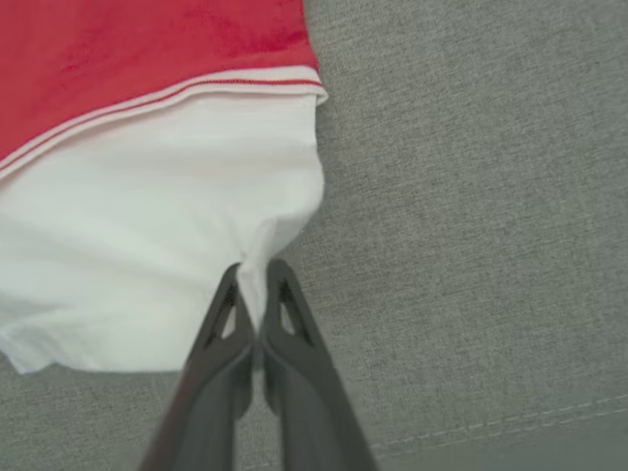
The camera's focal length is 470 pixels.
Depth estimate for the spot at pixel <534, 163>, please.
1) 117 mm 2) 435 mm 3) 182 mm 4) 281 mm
3
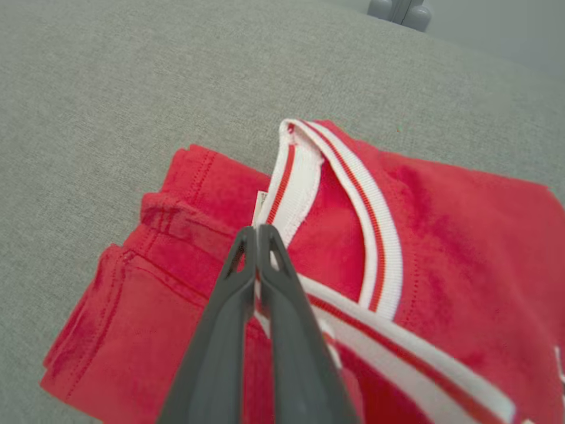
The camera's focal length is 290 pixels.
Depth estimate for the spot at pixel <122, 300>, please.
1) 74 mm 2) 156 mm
2
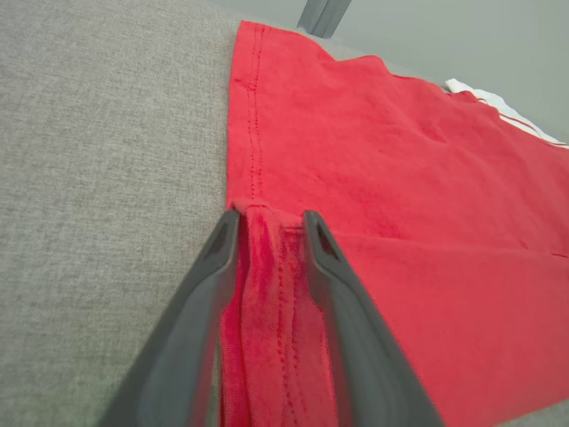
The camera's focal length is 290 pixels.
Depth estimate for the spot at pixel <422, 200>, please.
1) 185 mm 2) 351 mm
1
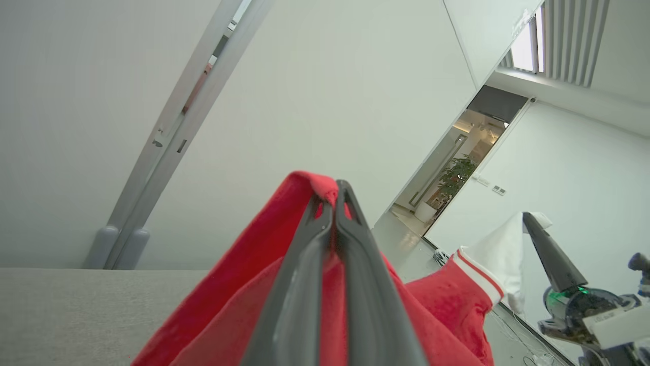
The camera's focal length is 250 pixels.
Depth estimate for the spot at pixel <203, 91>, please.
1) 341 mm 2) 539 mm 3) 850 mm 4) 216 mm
2
